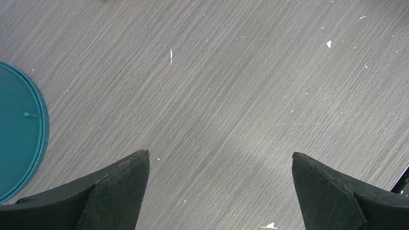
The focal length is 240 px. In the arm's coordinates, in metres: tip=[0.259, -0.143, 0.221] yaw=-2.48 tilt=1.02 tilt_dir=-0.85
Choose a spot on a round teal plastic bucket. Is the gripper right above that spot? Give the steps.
Round teal plastic bucket: at (9, 137)
Going straight down, the gripper lands at: (235, 159)
Error right in the picture: about -0.327 m
Error up in the picture: about 0.032 m
Picture right, in the arm's axes = (cos(yaw), sin(yaw)) = (cos(-2.48), sin(-2.48)) = (-0.789, -0.614)
Picture up, in the arm's axes = (-sin(yaw), cos(yaw)) = (0.614, -0.789)
Move = error right * picture right + error up * picture up = -0.327 * (-0.789, -0.614) + 0.032 * (0.614, -0.789) = (0.278, 0.176) m
Goal = tip + move = (0.259, -0.143) + (0.278, 0.176) = (0.537, 0.033) m
Length of the move = sqrt(0.278^2 + 0.176^2) = 0.329 m
Lined up (within 0.02 m)? 0.329 >= 0.02, so no
